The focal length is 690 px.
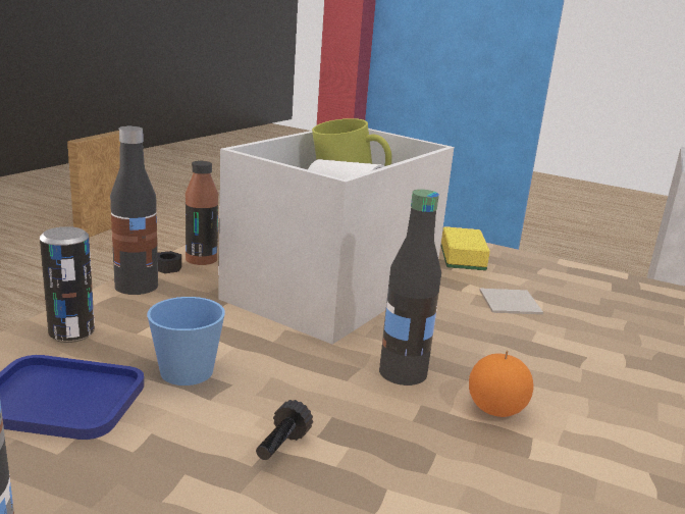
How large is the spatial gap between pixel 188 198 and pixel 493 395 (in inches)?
22.72

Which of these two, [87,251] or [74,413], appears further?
[87,251]

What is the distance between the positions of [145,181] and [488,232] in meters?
1.460

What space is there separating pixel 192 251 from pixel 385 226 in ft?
1.122

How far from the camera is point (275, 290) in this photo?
93.4 centimetres

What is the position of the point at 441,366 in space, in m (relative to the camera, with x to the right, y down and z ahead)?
(0.126, 0.139, 0.869)

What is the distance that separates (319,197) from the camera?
33.46 inches

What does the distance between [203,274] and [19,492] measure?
49.6 cm

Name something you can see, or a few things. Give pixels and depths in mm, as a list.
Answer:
- bottle (412, 297): 780 mm
- sponge (465, 249): 1169 mm
- tile (511, 301): 1061 mm

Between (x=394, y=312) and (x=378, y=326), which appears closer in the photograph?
(x=394, y=312)

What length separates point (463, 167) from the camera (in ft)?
7.160

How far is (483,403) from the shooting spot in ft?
2.472

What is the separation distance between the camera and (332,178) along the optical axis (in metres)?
0.831

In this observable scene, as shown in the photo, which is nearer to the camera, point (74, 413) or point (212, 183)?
point (74, 413)

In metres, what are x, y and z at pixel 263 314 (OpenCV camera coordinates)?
(-0.109, 0.080, 0.960)

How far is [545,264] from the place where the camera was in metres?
1.232

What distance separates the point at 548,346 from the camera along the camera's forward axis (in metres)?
0.941

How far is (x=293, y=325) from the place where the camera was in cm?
93.4
